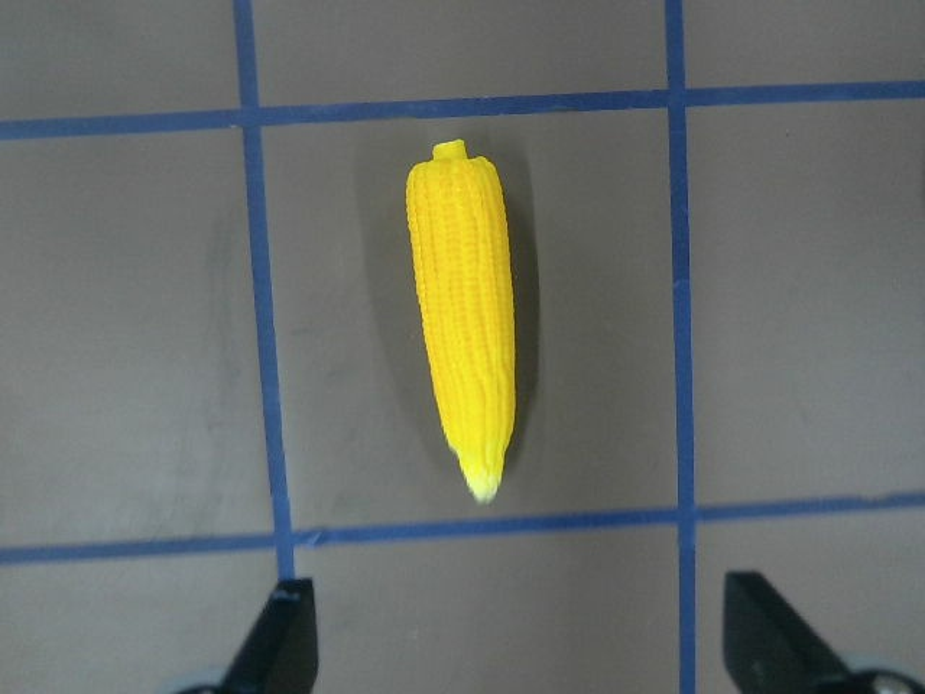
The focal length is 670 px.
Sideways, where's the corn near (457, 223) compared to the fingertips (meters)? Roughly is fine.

0.02 m to the left.

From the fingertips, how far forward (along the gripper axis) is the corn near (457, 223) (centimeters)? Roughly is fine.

Approx. 18 cm.

